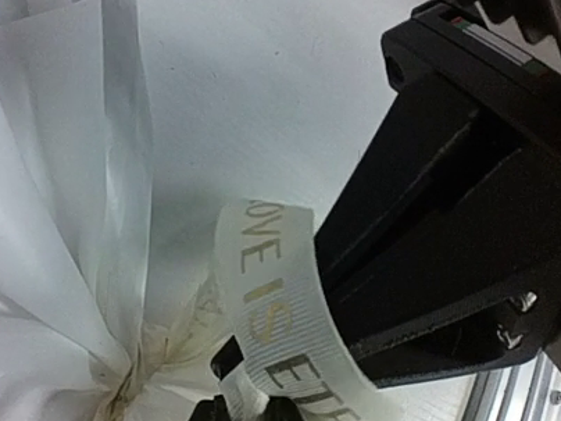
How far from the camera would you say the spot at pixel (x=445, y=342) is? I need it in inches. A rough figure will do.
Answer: ~4 in
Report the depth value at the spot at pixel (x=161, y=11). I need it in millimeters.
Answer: ~220 mm
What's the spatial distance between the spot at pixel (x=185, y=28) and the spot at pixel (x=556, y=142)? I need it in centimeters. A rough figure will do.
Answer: ~20 cm
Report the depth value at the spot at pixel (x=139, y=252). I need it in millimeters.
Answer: ~129 mm
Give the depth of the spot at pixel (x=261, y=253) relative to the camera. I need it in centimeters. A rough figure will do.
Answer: ~9 cm
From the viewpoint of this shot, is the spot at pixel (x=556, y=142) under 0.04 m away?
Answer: no
